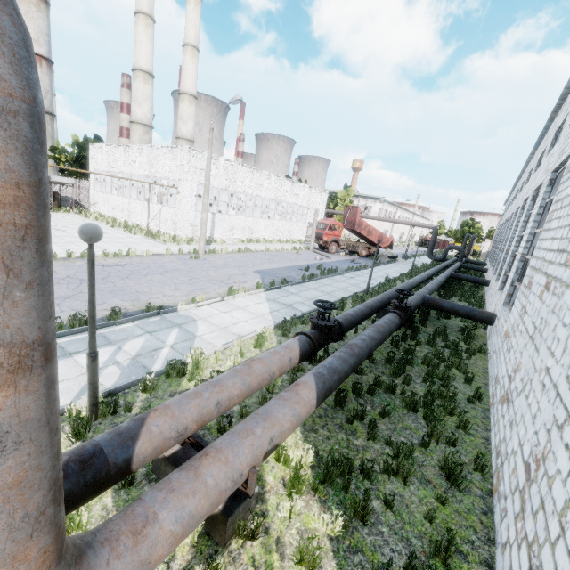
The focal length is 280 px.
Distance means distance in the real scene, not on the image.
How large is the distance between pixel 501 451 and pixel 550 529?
9.25 ft

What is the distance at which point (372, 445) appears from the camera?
5.55 m

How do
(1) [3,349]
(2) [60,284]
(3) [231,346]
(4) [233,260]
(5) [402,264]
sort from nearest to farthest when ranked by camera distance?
(1) [3,349] < (3) [231,346] < (2) [60,284] < (4) [233,260] < (5) [402,264]

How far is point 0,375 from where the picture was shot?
1249 mm

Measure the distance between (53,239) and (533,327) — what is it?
23913 mm

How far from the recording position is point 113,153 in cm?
3062

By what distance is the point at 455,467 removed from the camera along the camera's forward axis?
4.88 metres

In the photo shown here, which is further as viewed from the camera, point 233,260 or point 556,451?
point 233,260

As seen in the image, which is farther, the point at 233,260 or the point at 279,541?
the point at 233,260

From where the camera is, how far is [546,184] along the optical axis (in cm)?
1055

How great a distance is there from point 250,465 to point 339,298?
1195cm

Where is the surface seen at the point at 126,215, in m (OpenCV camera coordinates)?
(-17.13, -7.53, 30.70)

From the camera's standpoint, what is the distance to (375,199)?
63.2 m

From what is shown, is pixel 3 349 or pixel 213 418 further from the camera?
pixel 213 418

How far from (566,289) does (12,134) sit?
264 inches

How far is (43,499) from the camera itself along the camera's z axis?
1.58 metres

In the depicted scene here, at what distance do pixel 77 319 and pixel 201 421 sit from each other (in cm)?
615

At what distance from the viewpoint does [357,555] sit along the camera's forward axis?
368 cm

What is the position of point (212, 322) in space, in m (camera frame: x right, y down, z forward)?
(-2.51, 1.31, 9.85)

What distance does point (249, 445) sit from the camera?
11.7ft

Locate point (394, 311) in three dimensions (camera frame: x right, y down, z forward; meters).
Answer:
(3.78, 0.91, 9.87)

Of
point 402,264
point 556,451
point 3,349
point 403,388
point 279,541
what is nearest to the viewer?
point 3,349

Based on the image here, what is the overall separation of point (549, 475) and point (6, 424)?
487cm
